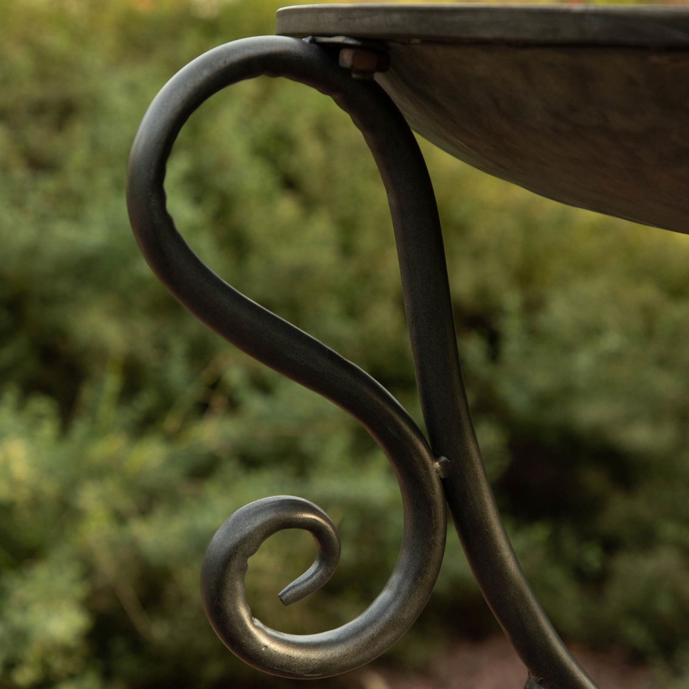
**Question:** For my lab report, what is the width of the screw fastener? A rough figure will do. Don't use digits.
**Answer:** Eleven millimetres

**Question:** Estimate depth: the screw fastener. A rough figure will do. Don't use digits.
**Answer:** Four hundred forty-nine millimetres

